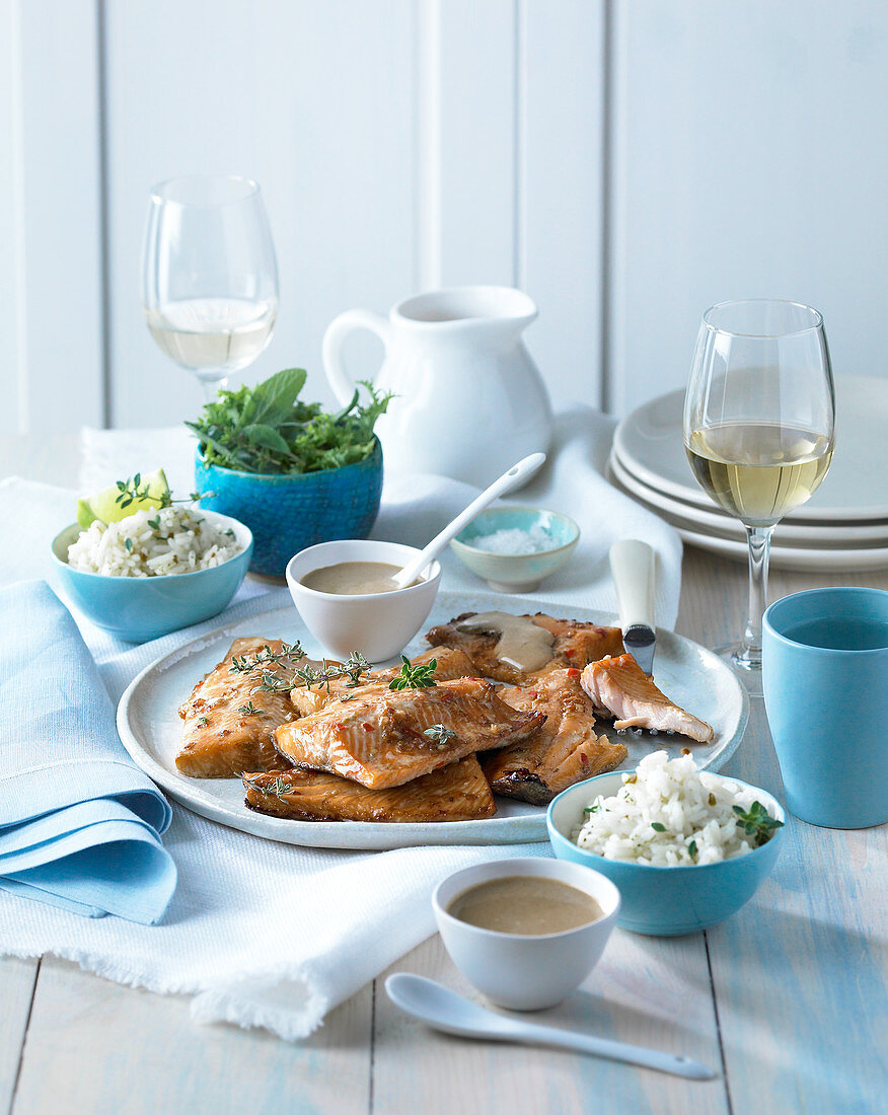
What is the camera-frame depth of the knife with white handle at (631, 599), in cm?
151.0
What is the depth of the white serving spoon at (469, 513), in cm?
149.5
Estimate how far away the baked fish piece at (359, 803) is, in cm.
129.7
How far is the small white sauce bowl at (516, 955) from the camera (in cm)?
117.1
